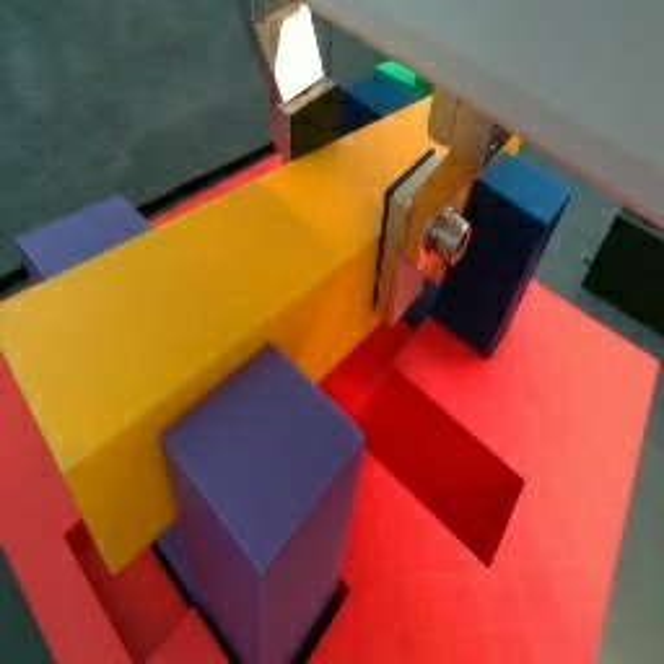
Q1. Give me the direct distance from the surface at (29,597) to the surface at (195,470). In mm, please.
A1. 77 mm

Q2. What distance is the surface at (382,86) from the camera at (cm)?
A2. 19.7 cm

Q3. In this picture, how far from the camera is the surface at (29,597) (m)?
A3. 0.112 m

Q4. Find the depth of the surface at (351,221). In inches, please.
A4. 4.7 in

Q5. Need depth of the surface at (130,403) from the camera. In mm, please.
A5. 75 mm

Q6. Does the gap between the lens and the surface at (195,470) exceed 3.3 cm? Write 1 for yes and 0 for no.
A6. 1

